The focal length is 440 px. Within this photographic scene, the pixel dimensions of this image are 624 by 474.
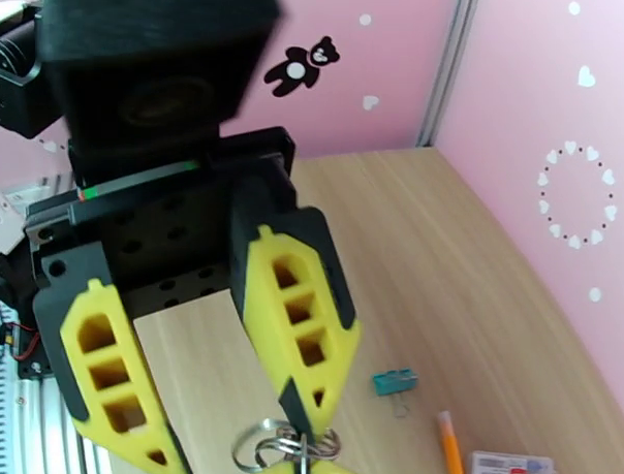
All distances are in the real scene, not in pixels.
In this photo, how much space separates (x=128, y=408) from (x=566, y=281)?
28.65 inches

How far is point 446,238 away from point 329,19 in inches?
17.43

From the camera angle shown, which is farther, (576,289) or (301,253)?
(576,289)

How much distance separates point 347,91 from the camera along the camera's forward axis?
841 millimetres

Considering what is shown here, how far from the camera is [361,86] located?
84.3 cm

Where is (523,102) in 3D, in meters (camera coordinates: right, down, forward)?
(0.390, -0.253, 0.702)

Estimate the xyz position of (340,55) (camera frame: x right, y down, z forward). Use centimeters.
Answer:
(5.6, -34.8, 77.7)

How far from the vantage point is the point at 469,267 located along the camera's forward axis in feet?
2.211

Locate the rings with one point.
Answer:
(279, 446)

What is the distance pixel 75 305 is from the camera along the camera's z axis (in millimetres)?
105

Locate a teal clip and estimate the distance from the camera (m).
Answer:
[394, 383], 0.498 m

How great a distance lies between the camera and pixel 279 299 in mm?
123

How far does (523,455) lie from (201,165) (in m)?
0.507

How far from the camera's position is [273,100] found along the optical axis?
0.796 m

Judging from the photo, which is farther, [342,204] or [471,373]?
[342,204]

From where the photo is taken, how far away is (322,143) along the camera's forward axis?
2.980 ft

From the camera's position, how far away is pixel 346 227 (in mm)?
697

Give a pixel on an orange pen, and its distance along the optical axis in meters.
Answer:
(451, 462), 0.429 meters

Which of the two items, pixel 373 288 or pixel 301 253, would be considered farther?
pixel 373 288

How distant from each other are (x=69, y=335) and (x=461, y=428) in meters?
0.494
